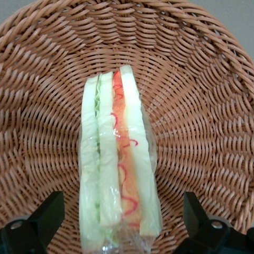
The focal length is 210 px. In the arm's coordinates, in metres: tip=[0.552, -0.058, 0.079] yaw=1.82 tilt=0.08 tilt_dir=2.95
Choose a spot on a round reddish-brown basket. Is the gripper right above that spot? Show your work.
Round reddish-brown basket: pixel (213, 106)
Where the gripper would land: (125, 195)
Gap right in the picture ≈ 0.094 m
Gap up in the picture ≈ 0.071 m
Picture right, in the arm's axes = (cos(yaw), sin(yaw)) = (cos(1.82), sin(1.82)) = (-0.247, 0.969)
Picture up, in the arm's axes = (-sin(yaw), cos(yaw)) = (-0.969, -0.247)
Move = gap right × picture right + gap up × picture up = 0.094 × (-0.247, 0.969) + 0.071 × (-0.969, -0.247) = (-0.092, 0.074) m
Goal = tip + move = (0.552, -0.058) + (-0.092, 0.074) = (0.460, 0.016) m
Length of the move = √((-0.092)² + 0.074²) = 0.118 m
Lined up (within 0.02 m)? 0.118 ≥ 0.02, so no
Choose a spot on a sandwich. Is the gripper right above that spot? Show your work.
Sandwich: pixel (118, 158)
Where the gripper would land: (125, 195)
Gap right in the picture ≈ -0.002 m
Gap up in the picture ≈ 0.037 m
Picture right, in the arm's axes = (cos(yaw), sin(yaw)) = (cos(1.82), sin(1.82)) = (-0.247, 0.969)
Picture up, in the arm's axes = (-sin(yaw), cos(yaw)) = (-0.969, -0.247)
Move = gap right × picture right + gap up × picture up = -0.002 × (-0.247, 0.969) + 0.037 × (-0.969, -0.247) = (-0.035, -0.011) m
Goal = tip + move = (0.552, -0.058) + (-0.035, -0.011) = (0.517, -0.069) m
Length of the move = √((-0.035)² + (-0.011)²) = 0.037 m
Lined up (within 0.02 m)? 0.037 ≥ 0.02, so no
